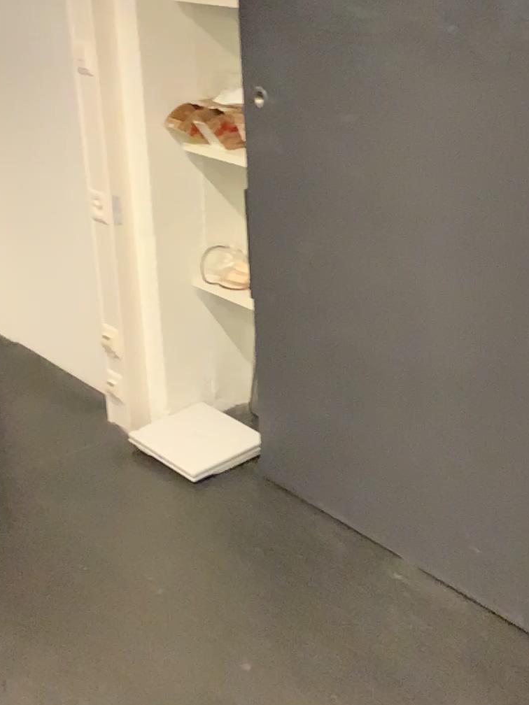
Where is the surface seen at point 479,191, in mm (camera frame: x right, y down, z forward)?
(421, -315, 2143)

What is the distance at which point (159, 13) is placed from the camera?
2.93 meters

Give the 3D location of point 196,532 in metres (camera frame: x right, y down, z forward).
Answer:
(-0.17, 0.45, 2.84)

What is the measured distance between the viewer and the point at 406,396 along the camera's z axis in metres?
2.49

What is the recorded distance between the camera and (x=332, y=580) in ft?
8.60

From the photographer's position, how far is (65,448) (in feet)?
10.8

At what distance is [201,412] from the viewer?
3387 millimetres

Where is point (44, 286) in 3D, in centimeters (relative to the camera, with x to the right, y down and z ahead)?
(-73, -22, 379)

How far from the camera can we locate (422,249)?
2.32 meters

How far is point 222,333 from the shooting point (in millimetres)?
3423

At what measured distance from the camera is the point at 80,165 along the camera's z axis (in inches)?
132

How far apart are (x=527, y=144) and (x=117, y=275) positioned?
153 cm

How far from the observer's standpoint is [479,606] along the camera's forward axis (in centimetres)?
246
